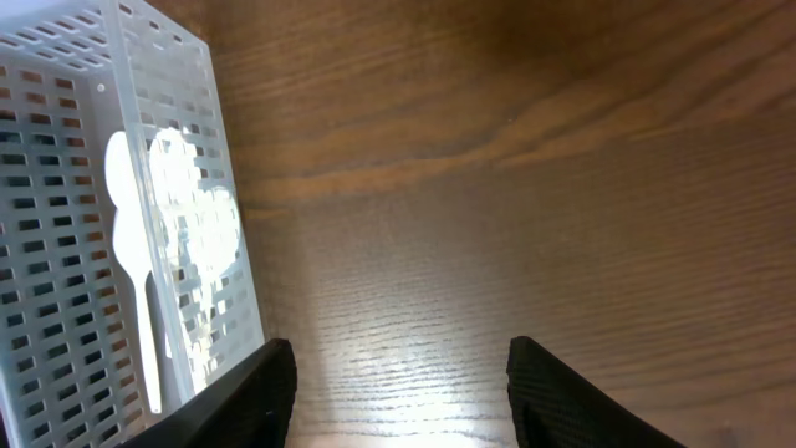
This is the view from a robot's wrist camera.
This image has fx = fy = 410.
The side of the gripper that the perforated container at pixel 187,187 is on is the left.
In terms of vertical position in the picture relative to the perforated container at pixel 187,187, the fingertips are further down.
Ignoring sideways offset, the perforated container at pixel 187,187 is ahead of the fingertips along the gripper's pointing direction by 15.3 centimeters.
